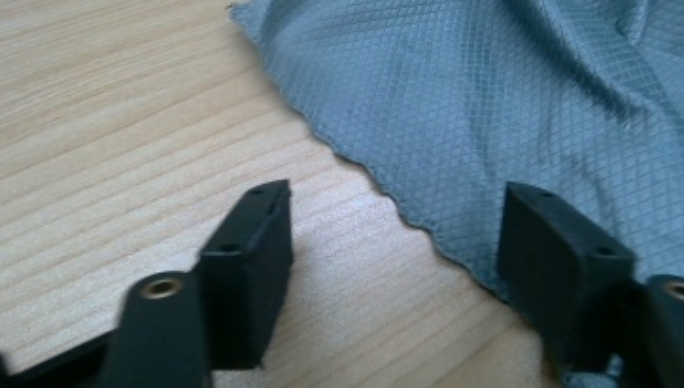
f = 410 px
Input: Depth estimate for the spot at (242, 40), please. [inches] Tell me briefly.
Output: The depth of the spot at (242, 40) is 6.0in.
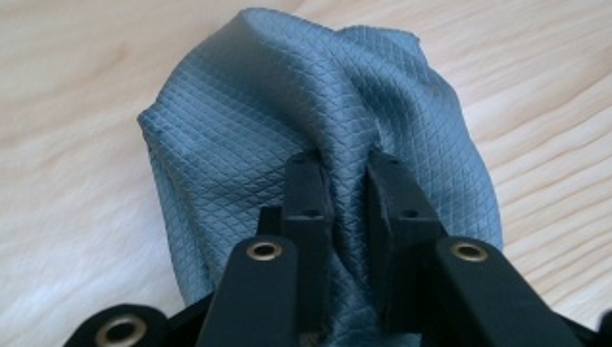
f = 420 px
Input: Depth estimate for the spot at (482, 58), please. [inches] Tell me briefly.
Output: The depth of the spot at (482, 58) is 8.1in.
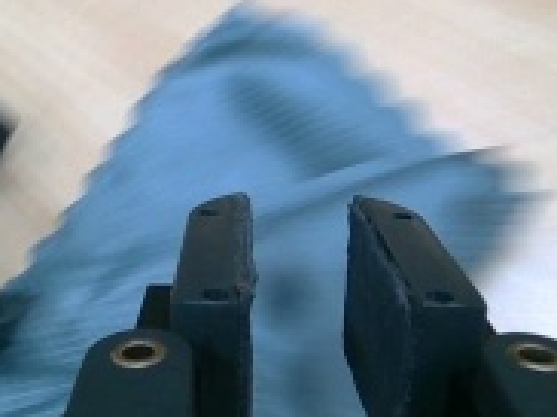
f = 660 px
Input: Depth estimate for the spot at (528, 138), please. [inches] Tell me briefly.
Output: The depth of the spot at (528, 138) is 7.6in.
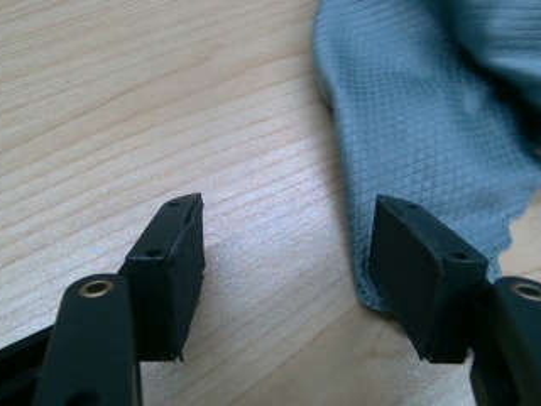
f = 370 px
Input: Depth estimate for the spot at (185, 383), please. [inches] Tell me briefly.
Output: The depth of the spot at (185, 383) is 3.6in.
